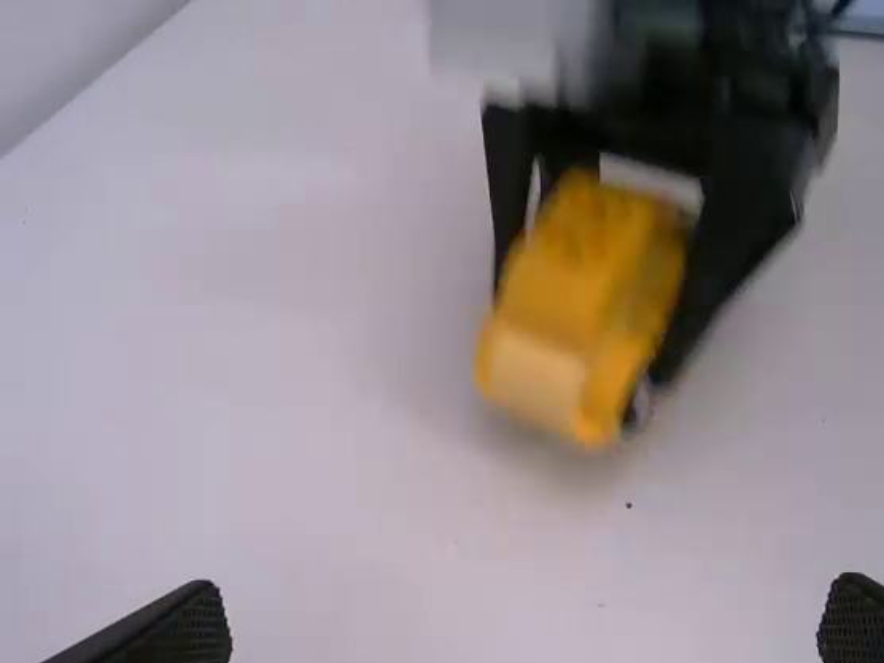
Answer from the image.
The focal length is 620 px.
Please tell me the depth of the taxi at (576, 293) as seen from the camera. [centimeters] 18.5 cm
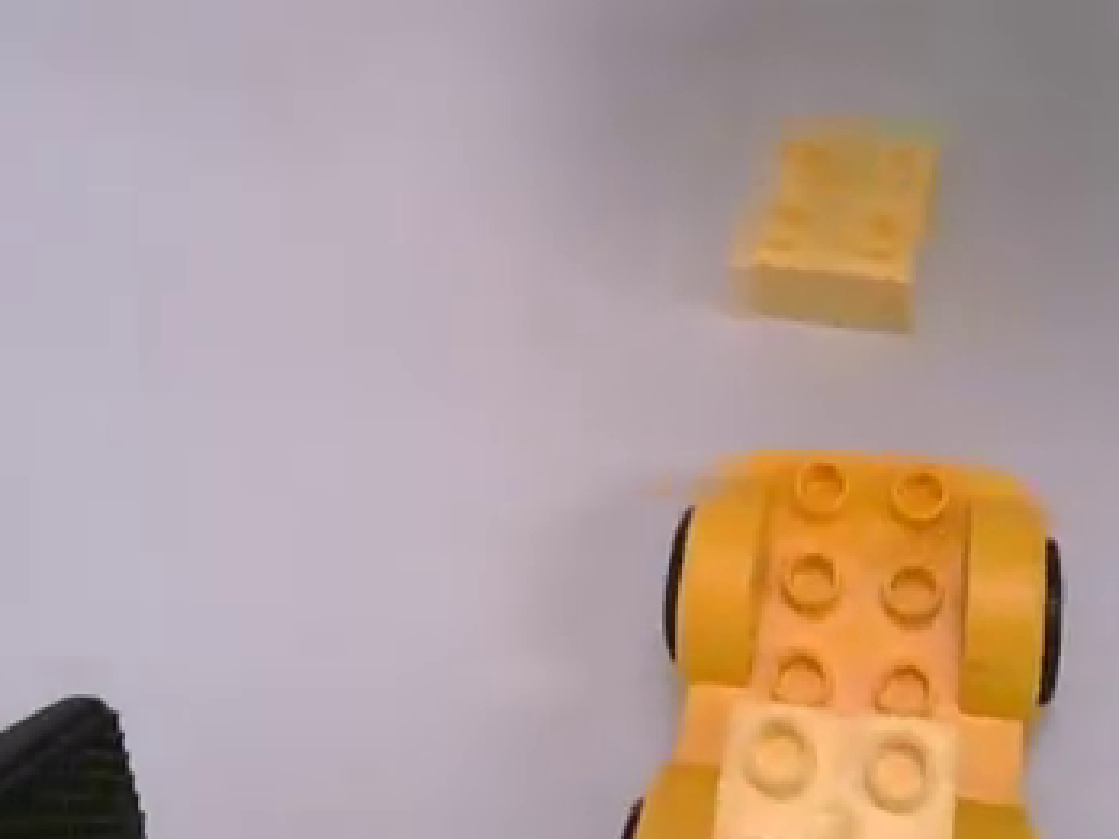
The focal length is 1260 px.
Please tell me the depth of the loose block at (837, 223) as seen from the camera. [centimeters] 24.9 cm
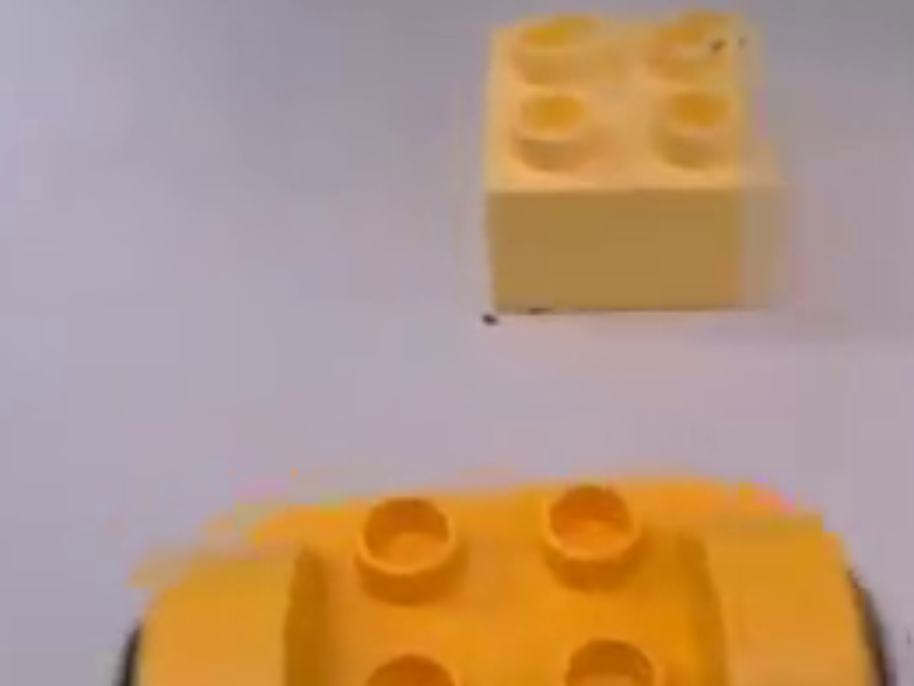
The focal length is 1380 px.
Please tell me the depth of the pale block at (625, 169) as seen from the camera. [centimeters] 15.7 cm
